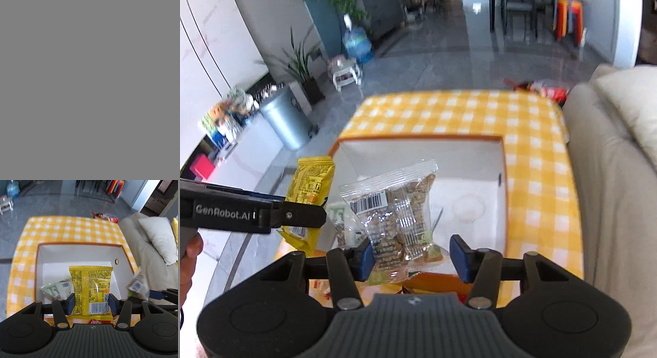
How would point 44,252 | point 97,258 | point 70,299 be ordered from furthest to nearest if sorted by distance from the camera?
point 97,258
point 44,252
point 70,299

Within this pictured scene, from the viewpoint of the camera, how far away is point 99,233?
0.54 meters

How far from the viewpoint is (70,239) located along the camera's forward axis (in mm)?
465

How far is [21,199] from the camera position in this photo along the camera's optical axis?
50.71 inches

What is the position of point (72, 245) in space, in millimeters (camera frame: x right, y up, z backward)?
(-52, 73, -317)

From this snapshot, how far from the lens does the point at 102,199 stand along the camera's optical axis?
189.1 centimetres

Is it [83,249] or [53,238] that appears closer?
[83,249]

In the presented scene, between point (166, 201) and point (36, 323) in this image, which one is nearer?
point (36, 323)

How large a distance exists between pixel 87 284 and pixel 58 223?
18.99 inches

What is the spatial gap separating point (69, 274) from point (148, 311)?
0.33 m

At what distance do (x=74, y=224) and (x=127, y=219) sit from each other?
55.4 centimetres

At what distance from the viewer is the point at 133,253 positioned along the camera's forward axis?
68.9 cm

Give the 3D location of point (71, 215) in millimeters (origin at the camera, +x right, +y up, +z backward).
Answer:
(-253, 761, -1287)

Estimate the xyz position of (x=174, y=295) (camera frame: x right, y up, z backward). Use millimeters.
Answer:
(169, -52, -145)

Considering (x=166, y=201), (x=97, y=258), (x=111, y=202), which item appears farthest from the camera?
(x=166, y=201)

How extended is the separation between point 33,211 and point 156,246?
1557mm

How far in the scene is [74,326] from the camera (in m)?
0.06

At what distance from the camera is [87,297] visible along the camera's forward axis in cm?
13.9

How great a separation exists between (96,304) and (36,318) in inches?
3.58

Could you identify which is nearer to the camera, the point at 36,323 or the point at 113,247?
the point at 36,323

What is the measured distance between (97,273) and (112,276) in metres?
0.29

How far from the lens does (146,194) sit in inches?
58.43

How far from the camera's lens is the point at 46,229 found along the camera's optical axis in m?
0.46
